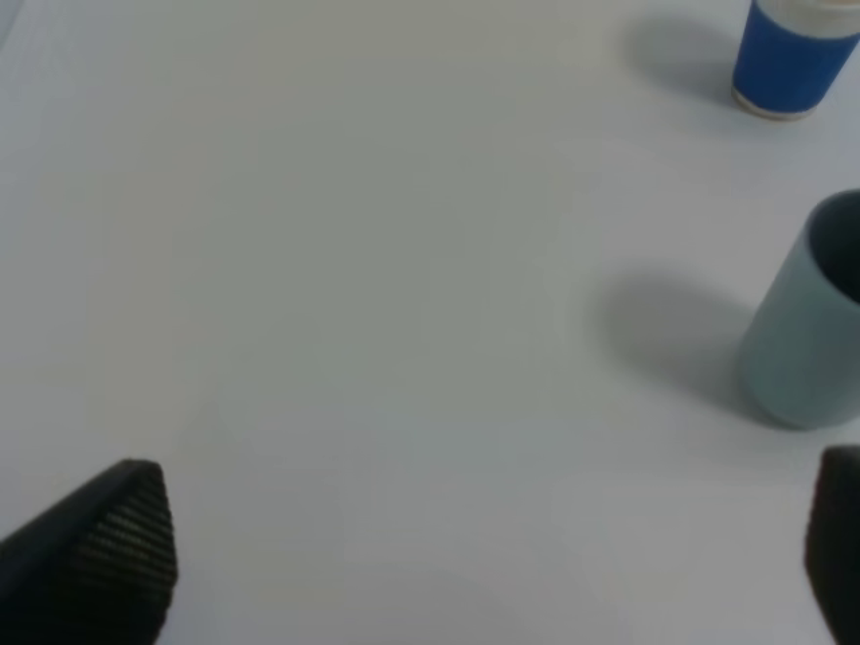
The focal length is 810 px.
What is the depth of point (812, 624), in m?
0.328
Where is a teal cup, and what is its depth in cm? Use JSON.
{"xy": [801, 341], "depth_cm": 34.7}
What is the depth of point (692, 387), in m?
0.398
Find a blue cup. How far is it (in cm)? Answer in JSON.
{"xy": [798, 43], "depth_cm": 45.6}
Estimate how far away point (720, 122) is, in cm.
51.1
